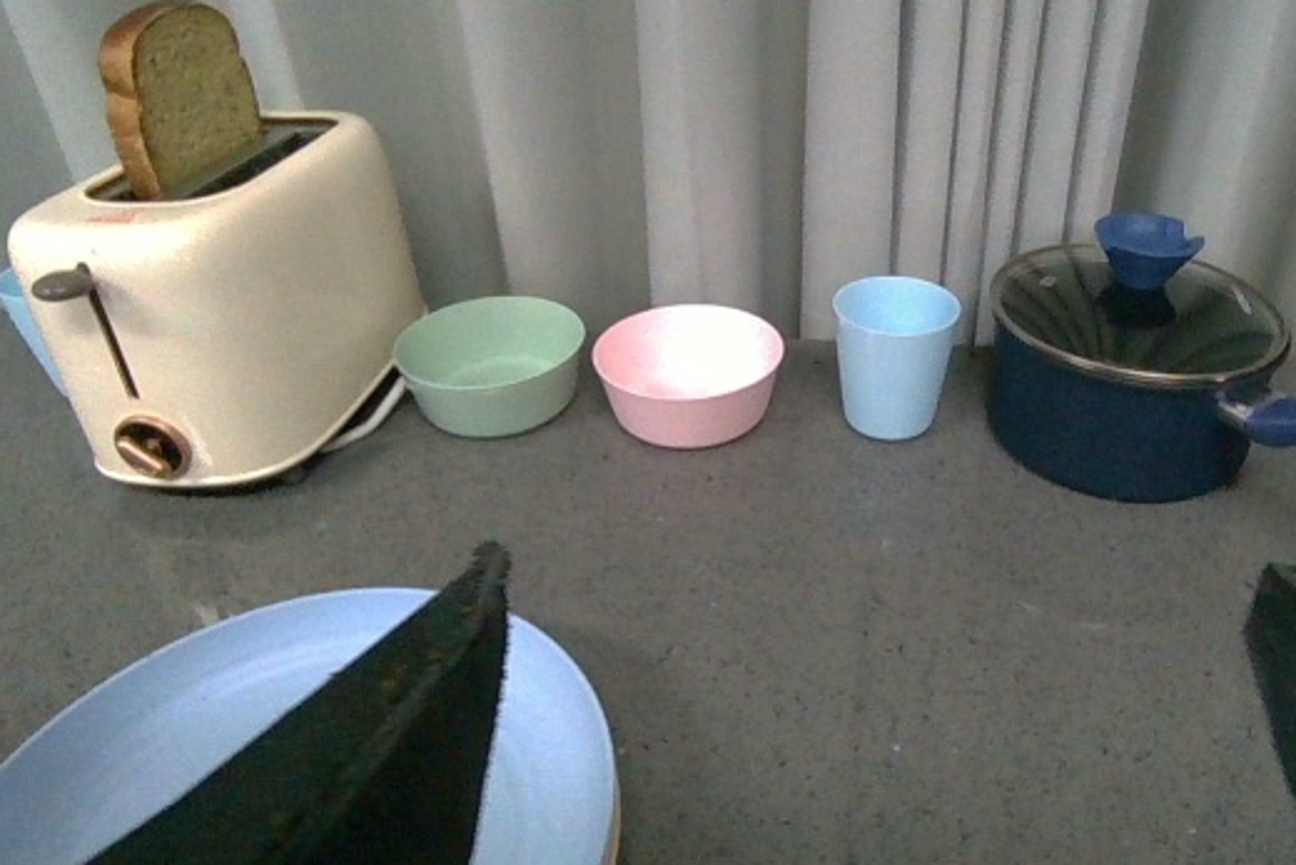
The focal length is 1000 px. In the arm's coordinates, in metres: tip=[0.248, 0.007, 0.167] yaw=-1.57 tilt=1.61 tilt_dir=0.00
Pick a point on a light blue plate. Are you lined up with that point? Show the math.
Light blue plate: pixel (143, 736)
Where the gripper would land if lowered straight down: below the picture
Error right in the picture ~ -0.271 m
Error up in the picture ~ 0.198 m
Picture right, in the arm's axes = (cos(yaw), sin(yaw)) = (cos(-1.57), sin(-1.57)) = (0.001, -1.000)
Picture up, in the arm's axes = (-sin(yaw), cos(yaw)) = (1.000, 0.001)
Move = error right * picture right + error up * picture up = -0.271 * (0.001, -1.000) + 0.198 * (1.000, 0.001) = (0.198, 0.271) m
Target = tip + move = (0.248, 0.007) + (0.198, 0.271) = (0.446, 0.278) m
Distance to move = sqrt(0.198**2 + 0.271**2) = 0.336 m
Lined up (within 0.02 m)? 0.336 >= 0.02, so no
